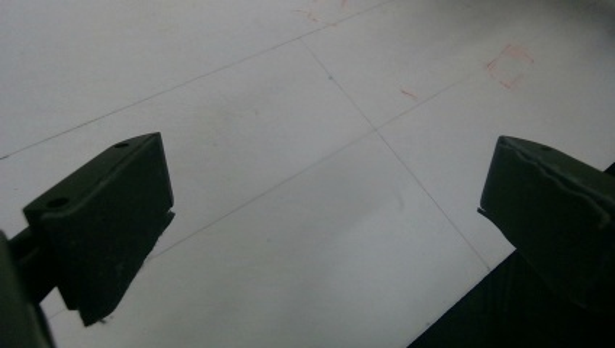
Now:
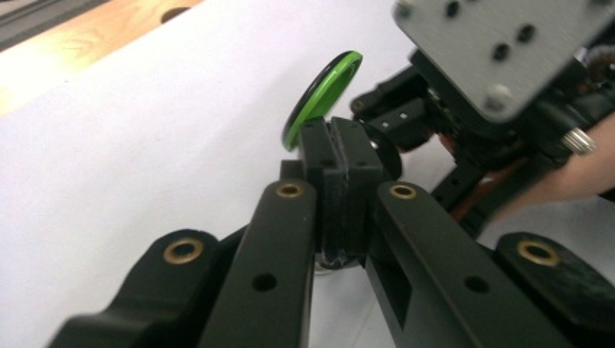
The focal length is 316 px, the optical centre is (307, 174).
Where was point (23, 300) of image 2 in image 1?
out of view
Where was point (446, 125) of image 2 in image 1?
moved
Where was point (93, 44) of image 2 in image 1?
out of view
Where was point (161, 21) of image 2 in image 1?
out of view
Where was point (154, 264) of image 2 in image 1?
on the gripper
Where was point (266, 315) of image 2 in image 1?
on the gripper
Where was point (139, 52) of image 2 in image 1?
out of view
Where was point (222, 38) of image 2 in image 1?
out of view
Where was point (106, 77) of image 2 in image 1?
out of view
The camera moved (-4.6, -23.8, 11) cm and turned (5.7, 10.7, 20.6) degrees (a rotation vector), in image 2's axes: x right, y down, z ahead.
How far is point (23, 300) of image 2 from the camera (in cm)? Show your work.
Same point in image 1: out of view, so can't triangulate
Depth: about 17.5 cm
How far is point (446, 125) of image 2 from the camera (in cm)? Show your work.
Same point in image 1: it moved, so can't triangulate
Depth: about 15.3 cm
